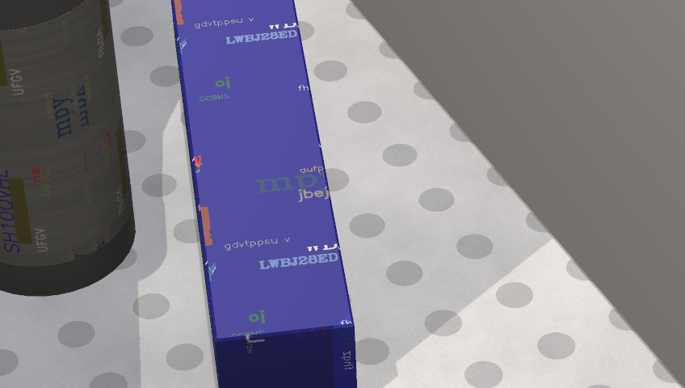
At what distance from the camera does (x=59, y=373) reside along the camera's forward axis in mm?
893

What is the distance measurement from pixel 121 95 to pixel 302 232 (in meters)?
0.151

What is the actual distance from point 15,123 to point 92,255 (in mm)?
71

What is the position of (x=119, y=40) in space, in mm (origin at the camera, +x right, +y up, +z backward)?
(-90, 62, -1033)

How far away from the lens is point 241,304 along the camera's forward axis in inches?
33.83

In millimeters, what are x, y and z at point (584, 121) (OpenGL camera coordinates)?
(140, 42, -1481)

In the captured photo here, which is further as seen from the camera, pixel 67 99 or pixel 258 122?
pixel 258 122

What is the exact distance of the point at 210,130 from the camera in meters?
0.927

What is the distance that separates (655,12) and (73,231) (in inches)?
20.87

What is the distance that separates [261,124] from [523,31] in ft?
1.993

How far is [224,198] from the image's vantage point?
89.9 cm

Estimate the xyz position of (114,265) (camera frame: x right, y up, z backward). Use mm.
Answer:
(-83, -26, -931)

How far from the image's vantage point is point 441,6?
5.311 ft

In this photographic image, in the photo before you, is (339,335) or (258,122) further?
(258,122)

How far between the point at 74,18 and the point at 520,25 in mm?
696

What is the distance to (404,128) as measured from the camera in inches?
38.80

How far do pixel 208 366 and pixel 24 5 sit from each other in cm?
14.7

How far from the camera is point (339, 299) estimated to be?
85.9 centimetres

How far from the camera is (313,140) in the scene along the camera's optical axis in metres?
0.921

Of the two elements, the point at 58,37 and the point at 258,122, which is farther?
the point at 258,122

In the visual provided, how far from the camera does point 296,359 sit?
0.858 metres
